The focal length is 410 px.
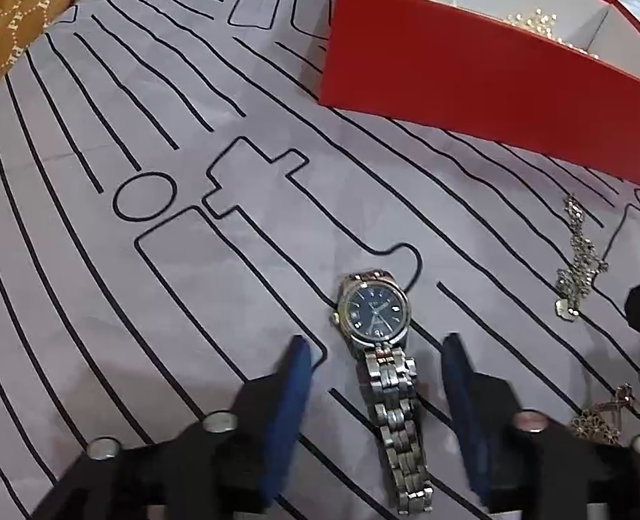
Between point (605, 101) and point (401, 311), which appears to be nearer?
point (401, 311)

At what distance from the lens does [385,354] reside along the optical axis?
0.125 metres

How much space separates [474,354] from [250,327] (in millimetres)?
78

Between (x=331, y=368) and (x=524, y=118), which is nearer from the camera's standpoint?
(x=331, y=368)

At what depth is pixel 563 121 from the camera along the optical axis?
0.559ft

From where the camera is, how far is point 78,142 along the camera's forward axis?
0.161 metres

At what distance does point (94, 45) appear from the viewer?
202 millimetres

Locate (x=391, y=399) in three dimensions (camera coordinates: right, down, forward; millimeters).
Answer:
(21, 43, 120)

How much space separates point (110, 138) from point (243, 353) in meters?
0.116

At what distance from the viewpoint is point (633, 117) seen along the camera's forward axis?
0.155 metres

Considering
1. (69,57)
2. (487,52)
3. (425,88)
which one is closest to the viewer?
(487,52)

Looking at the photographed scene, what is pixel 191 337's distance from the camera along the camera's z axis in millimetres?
127

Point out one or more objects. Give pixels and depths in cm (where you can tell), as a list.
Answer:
- silver watch [378, 321]: 13.0 cm
- silver chain necklace [576, 263]

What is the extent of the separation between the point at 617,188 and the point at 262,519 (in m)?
0.238

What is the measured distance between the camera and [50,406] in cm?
10.8

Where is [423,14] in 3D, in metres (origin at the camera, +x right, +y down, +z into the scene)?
(0.039, -0.099, 0.140)

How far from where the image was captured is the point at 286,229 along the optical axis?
0.498 ft

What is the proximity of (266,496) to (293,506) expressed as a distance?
47 millimetres
